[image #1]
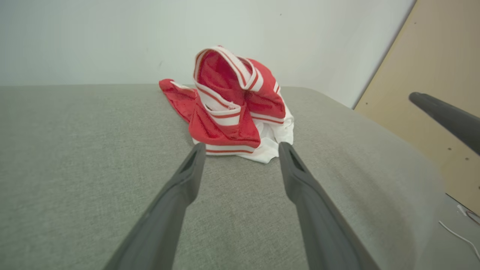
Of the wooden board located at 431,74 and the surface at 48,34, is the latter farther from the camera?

No

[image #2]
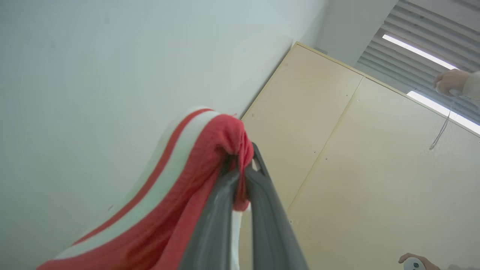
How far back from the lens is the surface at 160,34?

About 20.5 inches

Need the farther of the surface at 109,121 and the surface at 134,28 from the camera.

The surface at 109,121

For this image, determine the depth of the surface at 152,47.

About 20.8 inches

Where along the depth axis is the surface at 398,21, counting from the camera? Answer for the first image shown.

About 30.6 inches

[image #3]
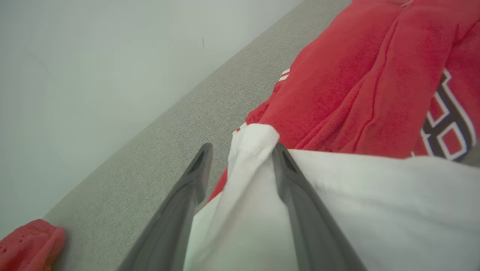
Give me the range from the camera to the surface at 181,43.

About 15.8 inches

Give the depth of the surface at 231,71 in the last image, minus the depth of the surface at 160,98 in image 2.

-14.1 inches

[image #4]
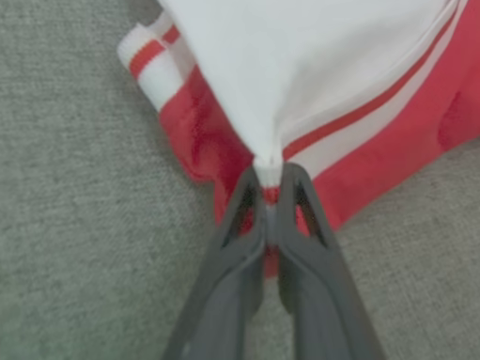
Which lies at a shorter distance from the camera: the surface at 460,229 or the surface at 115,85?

The surface at 115,85

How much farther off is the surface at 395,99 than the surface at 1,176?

About 1.2 inches

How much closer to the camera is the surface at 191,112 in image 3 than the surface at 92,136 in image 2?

11.0 inches

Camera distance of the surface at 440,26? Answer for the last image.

About 5.4 inches

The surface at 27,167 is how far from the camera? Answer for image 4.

About 3.9 inches

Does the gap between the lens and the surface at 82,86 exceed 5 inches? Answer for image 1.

Yes

